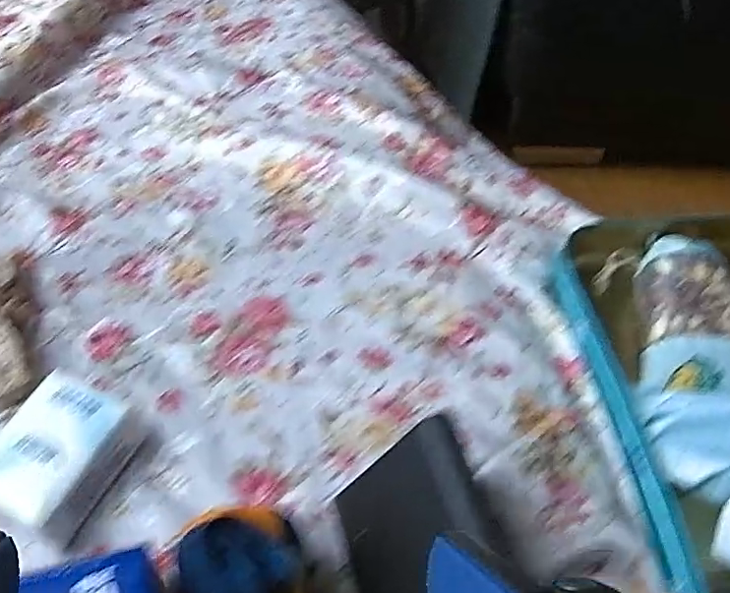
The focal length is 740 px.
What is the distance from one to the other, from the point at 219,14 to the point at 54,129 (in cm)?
21.2

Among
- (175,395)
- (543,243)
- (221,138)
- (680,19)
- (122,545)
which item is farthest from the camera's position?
(680,19)

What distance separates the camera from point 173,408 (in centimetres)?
33.9

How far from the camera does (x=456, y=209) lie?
42.8 cm

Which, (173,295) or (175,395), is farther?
(173,295)

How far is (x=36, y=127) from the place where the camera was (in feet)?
1.666

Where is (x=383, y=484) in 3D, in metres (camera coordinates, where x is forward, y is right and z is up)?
(0.274, 0.008, -0.071)

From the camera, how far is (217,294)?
39.0 centimetres

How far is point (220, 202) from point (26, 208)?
125 mm

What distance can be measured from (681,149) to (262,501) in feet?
3.298

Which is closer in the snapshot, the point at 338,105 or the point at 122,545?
the point at 122,545

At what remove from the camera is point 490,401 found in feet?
1.144

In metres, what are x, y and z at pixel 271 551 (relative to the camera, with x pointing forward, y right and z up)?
(0.236, -0.030, -0.086)

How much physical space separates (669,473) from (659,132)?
33.84 inches

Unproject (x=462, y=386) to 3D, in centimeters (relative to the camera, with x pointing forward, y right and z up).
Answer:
(35.4, 4.8, -4.3)

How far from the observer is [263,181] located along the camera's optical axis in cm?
45.5

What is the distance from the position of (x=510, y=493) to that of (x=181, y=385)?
0.538 ft

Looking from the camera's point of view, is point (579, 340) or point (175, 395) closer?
point (175, 395)

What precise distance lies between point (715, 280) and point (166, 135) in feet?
1.192

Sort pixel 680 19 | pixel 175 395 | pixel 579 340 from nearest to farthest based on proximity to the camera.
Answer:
pixel 175 395 < pixel 579 340 < pixel 680 19

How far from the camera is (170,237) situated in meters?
0.420

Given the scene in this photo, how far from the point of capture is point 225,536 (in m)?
0.237

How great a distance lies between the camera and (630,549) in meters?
0.291
